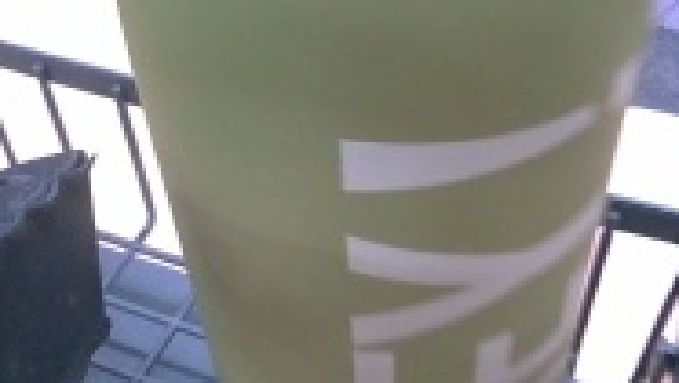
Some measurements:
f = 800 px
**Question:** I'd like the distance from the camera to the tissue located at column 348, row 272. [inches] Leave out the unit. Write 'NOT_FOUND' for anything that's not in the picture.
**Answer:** NOT_FOUND

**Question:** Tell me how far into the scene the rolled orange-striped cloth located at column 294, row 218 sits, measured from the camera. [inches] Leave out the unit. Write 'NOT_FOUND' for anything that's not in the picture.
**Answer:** NOT_FOUND

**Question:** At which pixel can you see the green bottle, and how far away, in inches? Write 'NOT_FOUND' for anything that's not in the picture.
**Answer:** column 388, row 67, 3.1 inches

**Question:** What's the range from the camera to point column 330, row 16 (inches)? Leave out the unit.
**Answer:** 3.0

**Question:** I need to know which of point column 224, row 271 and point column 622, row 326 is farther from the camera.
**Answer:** point column 622, row 326

